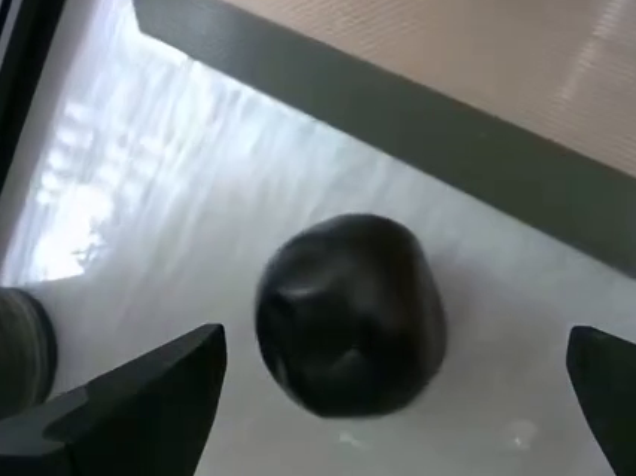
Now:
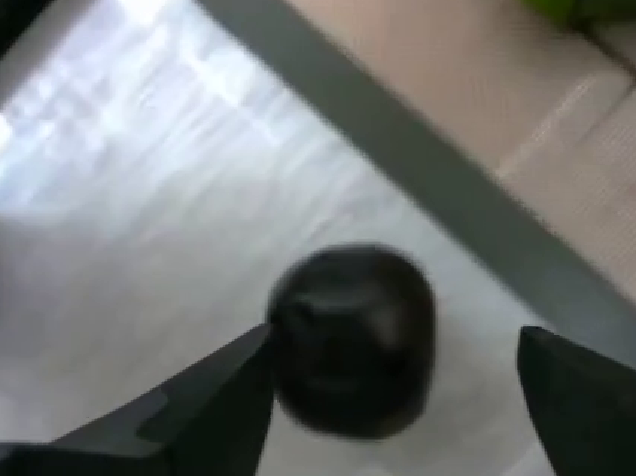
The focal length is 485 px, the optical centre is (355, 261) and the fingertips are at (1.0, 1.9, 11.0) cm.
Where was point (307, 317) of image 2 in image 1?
[282, 308]
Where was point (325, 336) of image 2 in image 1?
[304, 324]
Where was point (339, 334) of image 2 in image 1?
[319, 320]
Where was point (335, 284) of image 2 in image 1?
[307, 267]
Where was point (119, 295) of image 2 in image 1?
[162, 327]
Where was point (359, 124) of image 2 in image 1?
[322, 99]
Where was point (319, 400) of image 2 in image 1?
[320, 388]
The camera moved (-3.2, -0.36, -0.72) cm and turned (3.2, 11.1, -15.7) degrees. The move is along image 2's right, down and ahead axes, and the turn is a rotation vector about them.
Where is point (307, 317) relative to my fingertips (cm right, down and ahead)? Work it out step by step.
Match in image 1: (282, 308)
Lens distortion: small
Corrected for the turn = (282, 308) rotated by (-3.2, -11.1, 15.7) degrees = (167, 302)
Disparity in x = 167 - 307 = -140 px
Pixels from centre = 167 - 355 = -188 px
Depth = (focal length * move right - pixels from centre * move ahead) / disparity = (485 * (-3.2) - (-188) * (-0.72)) / (-140) = (-1552 - 135.36) / (-140) = -1687.36 / (-140) = 12.1 cm
Right of the camera = (x - centre x) * depth / focal length = (307 - 355) * 12.1 / 485 = -1.2 cm
Down from the camera = (y - centre y) * depth / focal length = (317 - 261) * 12.1 / 485 = 1.4 cm
From the fingertips = (right, down, depth) - fingertips = (-1.2, 1.4, 12.1) - (1.0, 1.9, 11.0) = (-2.2, -0.5, 1.1) cm
Between the fingers? maybe
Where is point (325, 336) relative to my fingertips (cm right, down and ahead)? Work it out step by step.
Match in image 1: (304, 324)
Lens distortion: small
Corrected for the turn = (304, 324) rotated by (-3.2, -11.1, 15.7) degrees = (186, 325)
Disparity in x = 186 - 325 = -139 px
Pixels from centre = 186 - 355 = -169 px
Depth = (focal length * move right - pixels from centre * move ahead) / disparity = (485 * (-3.2) - (-169) * (-0.72)) / (-139) = (-1552 - 121.68) / (-139) = -1673.68 / (-139) = 12.0 cm
Right of the camera = (x - centre x) * depth / focal length = (325 - 355) * 12.0 / 485 = -0.7 cm
Down from the camera = (y - centre y) * depth / focal length = (336 - 261) * 12.0 / 485 = 1.9 cm
From the fingertips = (right, down, depth) - fingertips = (-0.7, 1.9, 12.0) - (1.0, 1.9, 11.0) = (-1.7, 0.0, 1.0) cm
Between the fingers? maybe
